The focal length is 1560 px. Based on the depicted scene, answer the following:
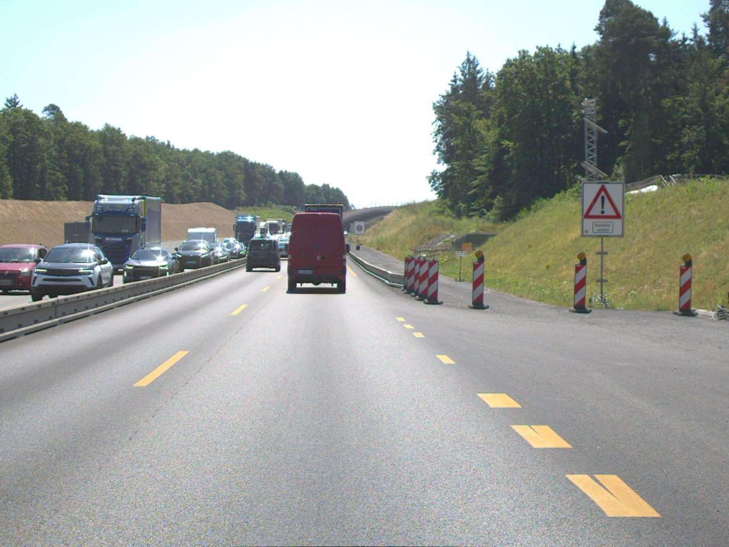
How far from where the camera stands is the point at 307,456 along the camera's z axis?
11535 millimetres

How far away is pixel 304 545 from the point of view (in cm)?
806

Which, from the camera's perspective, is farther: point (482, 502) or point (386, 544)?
point (482, 502)

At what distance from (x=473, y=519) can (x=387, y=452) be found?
9.08 ft

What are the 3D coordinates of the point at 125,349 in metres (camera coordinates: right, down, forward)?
(-3.51, 1.11, 22.91)

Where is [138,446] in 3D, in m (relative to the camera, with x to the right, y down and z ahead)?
(-1.74, 1.32, 11.96)

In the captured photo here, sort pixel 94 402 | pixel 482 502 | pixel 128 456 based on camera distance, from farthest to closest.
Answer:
1. pixel 94 402
2. pixel 128 456
3. pixel 482 502

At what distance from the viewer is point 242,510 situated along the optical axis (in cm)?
897

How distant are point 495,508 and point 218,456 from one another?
292cm

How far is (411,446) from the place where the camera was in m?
12.2

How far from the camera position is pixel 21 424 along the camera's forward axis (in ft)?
43.7

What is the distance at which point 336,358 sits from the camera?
849 inches

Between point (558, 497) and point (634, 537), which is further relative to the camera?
point (558, 497)

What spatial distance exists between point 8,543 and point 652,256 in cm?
4878

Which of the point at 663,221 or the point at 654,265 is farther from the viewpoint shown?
the point at 663,221

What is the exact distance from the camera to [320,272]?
50.8 meters

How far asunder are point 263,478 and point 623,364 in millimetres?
11528

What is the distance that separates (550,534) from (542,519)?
57 centimetres

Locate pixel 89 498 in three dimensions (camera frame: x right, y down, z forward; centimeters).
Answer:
(-168, 137, 955)

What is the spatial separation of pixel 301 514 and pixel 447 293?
3411cm

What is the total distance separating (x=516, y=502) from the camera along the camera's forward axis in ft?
31.3

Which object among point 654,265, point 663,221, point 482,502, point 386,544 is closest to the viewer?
point 386,544

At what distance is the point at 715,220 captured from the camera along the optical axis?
2118 inches
